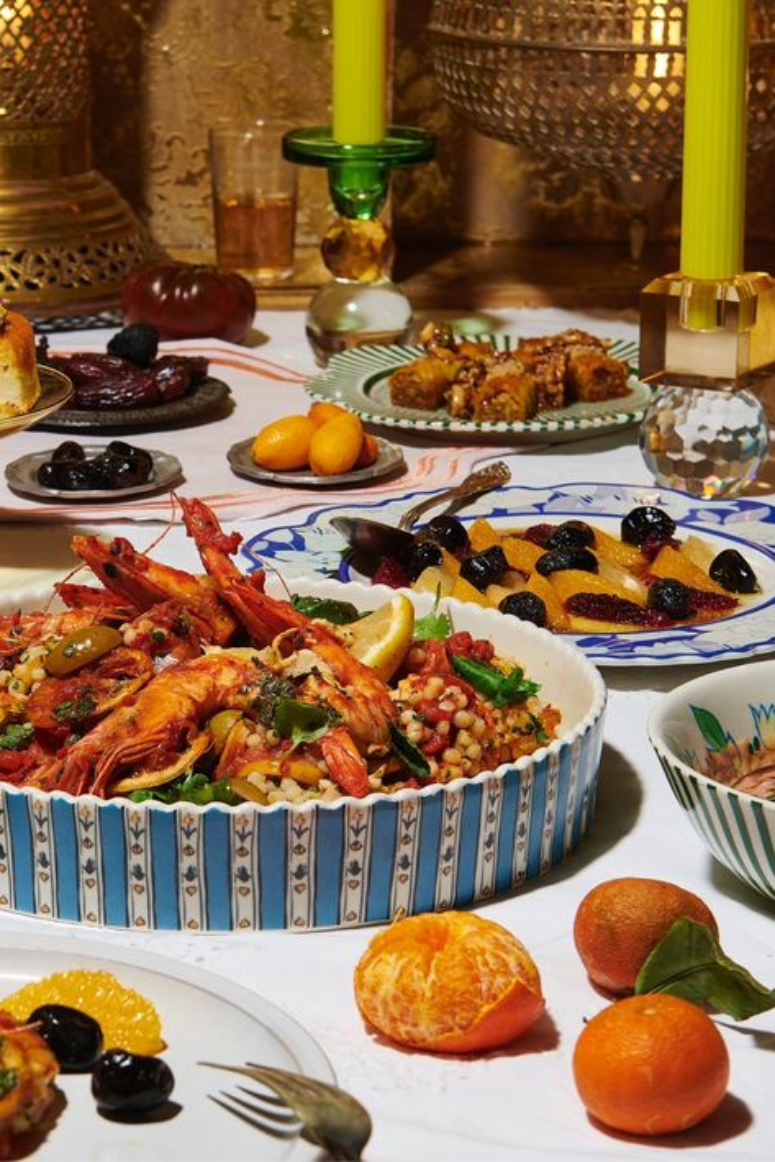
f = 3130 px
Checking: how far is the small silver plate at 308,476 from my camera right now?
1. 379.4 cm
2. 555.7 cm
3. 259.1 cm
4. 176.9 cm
4
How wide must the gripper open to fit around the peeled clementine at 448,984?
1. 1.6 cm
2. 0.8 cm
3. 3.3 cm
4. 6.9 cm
4
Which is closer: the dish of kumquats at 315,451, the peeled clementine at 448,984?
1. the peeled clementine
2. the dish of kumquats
1
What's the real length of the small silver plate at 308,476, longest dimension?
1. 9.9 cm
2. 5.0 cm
1
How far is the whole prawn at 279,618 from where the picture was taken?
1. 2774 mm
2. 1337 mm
2
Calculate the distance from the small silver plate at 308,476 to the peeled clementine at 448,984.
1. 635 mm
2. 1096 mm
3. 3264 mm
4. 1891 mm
1
